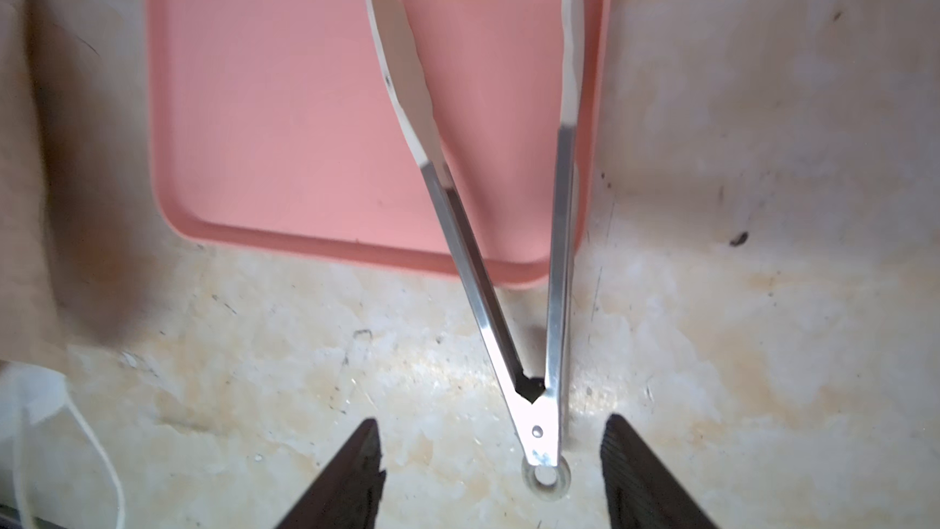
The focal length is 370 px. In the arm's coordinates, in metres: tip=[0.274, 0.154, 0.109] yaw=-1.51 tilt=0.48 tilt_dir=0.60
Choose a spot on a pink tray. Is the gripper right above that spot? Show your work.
Pink tray: pixel (283, 168)
Spot straight below the gripper: (534, 326)
Error right in the picture: about -0.149 m
Error up in the picture: about 0.081 m
Picture right, in the arm's axes = (cos(yaw), sin(yaw)) = (cos(-1.51), sin(-1.51)) = (0.061, -0.998)
Picture up, in the arm's axes = (-sin(yaw), cos(yaw)) = (0.998, 0.061)
Move = error right * picture right + error up * picture up = -0.149 * (0.061, -0.998) + 0.081 * (0.998, 0.061) = (0.072, 0.154) m
New position = tip + move = (0.274, 0.154) + (0.072, 0.154) = (0.346, 0.308) m
Length of the move = sqrt(0.072^2 + 0.154^2) = 0.170 m
Lined up (within 0.02 m)? 0.170 >= 0.02, so no
